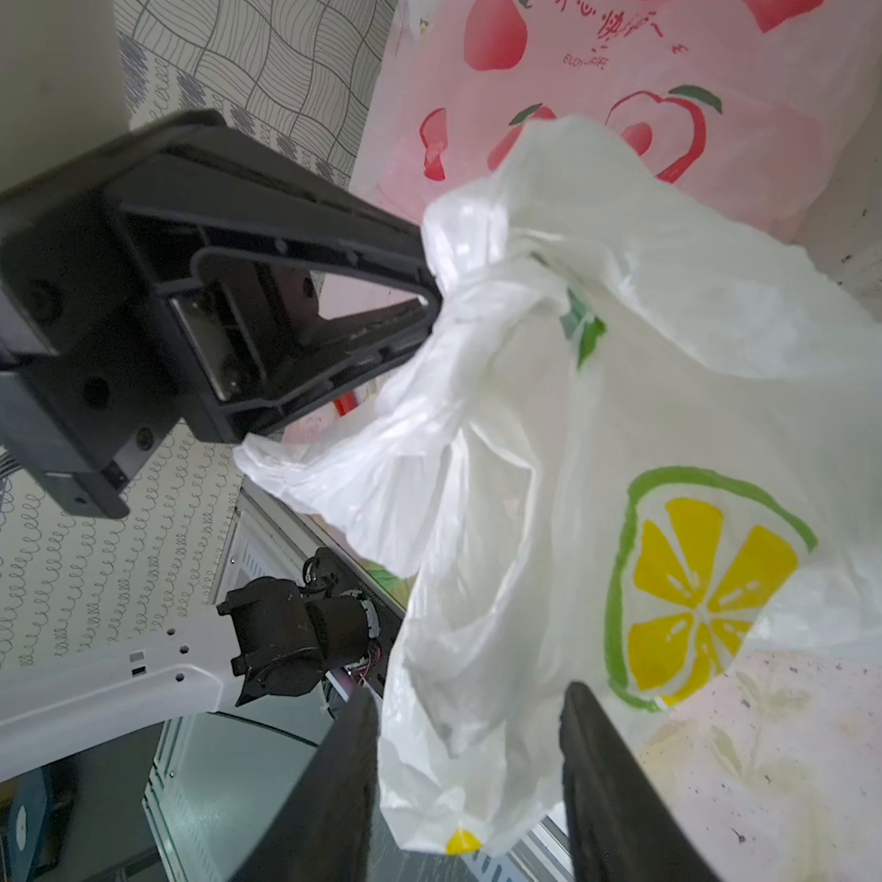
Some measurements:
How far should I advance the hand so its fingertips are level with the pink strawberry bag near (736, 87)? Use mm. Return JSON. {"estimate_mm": 241}
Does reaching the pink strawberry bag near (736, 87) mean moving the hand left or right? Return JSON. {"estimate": "right"}
